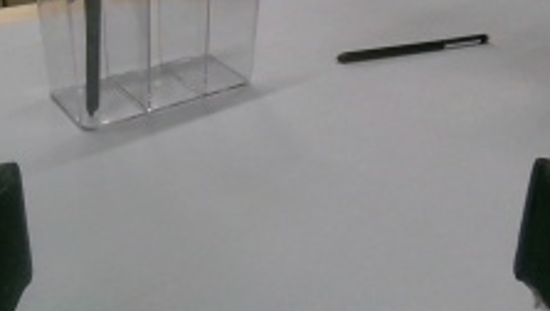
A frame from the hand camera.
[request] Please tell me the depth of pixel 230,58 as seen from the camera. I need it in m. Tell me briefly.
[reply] From the lens, pixel 230,58 is about 0.347 metres away.
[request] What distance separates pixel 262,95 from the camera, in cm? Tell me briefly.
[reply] The camera is separated from pixel 262,95 by 36.4 centimetres.
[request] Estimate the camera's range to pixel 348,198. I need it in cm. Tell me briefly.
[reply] The distance between the lens and pixel 348,198 is 28.0 centimetres.
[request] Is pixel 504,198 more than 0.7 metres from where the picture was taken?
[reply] No.
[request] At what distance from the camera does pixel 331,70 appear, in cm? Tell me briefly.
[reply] In this image, the depth of pixel 331,70 is roughly 40.6 centimetres.
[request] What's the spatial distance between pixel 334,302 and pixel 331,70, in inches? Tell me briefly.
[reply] Taking depth into account, pixel 334,302 and pixel 331,70 are 8.7 inches apart.
